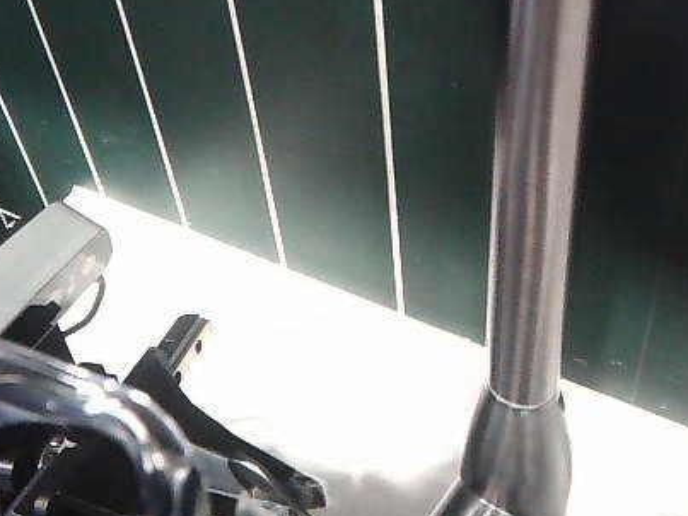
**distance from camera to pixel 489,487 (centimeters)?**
29.1 cm

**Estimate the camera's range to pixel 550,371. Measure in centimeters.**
25.3 cm

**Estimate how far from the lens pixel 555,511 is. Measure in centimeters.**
30.0 cm

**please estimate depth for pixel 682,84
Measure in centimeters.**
25.6 cm

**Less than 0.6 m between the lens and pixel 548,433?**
Yes

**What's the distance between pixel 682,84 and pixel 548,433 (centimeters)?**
12.2 cm

